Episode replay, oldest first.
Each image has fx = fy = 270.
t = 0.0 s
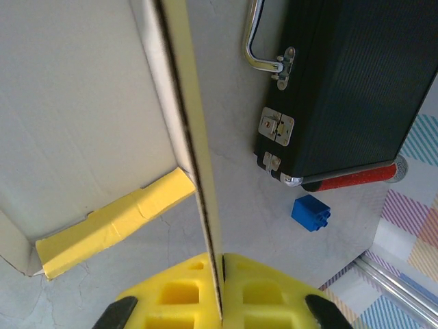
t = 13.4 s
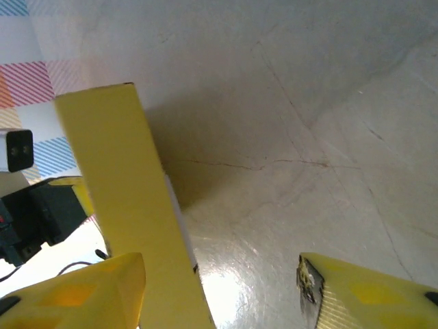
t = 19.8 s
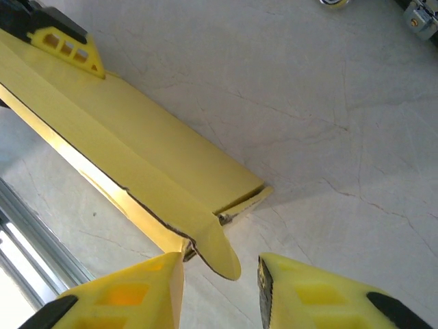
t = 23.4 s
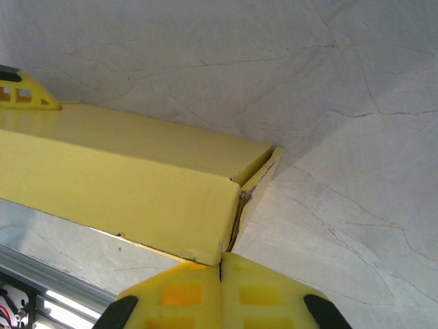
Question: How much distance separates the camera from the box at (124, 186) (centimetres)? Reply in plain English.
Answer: About 10.1 centimetres.

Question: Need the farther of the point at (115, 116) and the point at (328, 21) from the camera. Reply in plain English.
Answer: The more distant is the point at (115, 116).

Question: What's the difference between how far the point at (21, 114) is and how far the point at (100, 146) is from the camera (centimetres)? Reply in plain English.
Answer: My estimate is 5.3 centimetres.

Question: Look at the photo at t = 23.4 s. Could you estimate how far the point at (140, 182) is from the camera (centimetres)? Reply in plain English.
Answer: I'd say 10.0 centimetres.

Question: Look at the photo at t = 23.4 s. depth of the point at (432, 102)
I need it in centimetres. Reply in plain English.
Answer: Roughly 17.7 centimetres from the viewpoint.

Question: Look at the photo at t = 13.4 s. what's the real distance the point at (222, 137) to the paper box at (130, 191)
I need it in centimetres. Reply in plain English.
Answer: approx 6.0 centimetres

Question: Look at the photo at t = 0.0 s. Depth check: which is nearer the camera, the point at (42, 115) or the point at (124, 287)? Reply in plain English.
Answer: The point at (42, 115) is closest.

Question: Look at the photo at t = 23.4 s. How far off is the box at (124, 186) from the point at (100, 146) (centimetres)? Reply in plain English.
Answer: I get 2.5 centimetres.

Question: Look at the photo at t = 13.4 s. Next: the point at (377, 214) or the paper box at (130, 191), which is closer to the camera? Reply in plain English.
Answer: The point at (377, 214), I think.

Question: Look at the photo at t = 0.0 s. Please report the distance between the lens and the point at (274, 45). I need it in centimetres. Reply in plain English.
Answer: 24.6 centimetres or so.

